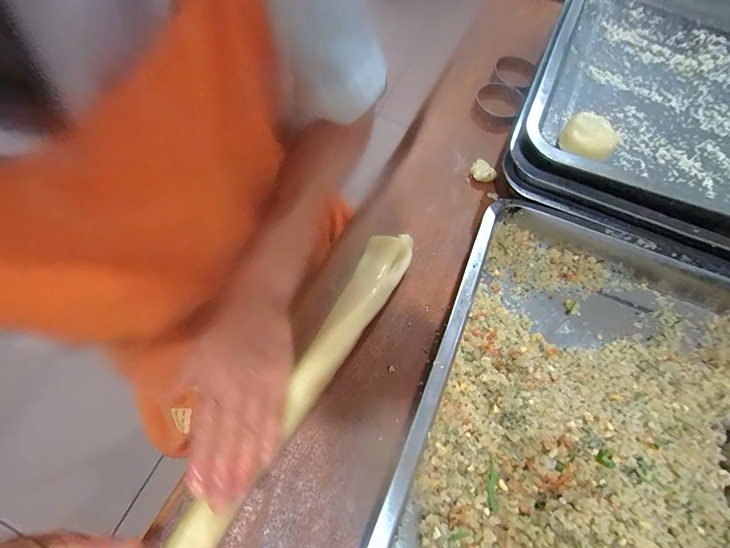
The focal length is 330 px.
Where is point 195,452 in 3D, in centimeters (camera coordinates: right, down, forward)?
(-12.3, 13.0, 24.0)

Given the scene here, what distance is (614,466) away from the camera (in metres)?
0.241

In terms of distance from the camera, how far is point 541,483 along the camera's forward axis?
0.830ft

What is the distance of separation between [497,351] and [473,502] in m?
0.120

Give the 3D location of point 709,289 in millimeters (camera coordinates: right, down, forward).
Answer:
(341, 15, 323)

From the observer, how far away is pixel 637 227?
1.061 ft

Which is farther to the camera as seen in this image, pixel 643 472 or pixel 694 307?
pixel 694 307

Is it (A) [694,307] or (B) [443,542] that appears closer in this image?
(B) [443,542]

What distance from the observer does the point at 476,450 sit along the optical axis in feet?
0.841

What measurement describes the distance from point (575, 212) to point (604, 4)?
1.134 feet

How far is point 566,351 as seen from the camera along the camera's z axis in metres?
0.317

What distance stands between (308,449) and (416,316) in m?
0.154

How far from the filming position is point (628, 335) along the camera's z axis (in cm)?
32.7

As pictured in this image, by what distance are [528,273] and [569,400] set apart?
5.28 inches

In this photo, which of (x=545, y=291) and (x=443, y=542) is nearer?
(x=443, y=542)

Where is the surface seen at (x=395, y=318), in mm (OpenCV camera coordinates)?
(30, 45, 331)

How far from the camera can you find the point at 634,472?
0.236 meters

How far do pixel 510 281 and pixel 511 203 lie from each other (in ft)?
0.269

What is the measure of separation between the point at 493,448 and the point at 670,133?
398 mm

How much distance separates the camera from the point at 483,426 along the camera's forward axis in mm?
265

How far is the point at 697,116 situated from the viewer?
391 millimetres
